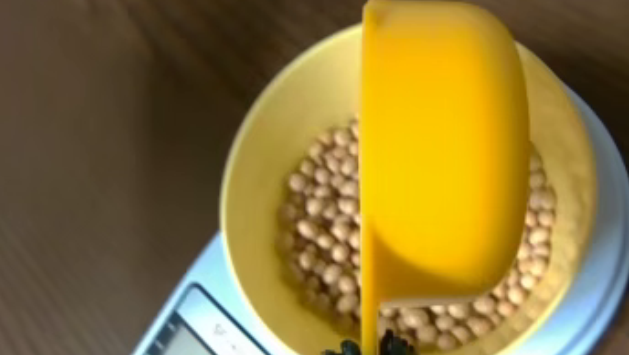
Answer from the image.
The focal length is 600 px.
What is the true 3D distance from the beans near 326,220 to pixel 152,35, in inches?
The distance is about 7.9 in.
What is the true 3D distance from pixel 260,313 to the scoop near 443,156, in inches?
The distance is about 4.4 in.
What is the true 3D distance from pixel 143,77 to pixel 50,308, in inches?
The distance is about 5.5 in.
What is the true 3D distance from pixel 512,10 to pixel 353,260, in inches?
The distance is about 5.9 in.
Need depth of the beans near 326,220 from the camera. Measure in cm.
Depth: 22.4 cm.
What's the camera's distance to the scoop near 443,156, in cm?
It's about 9.6 cm away.
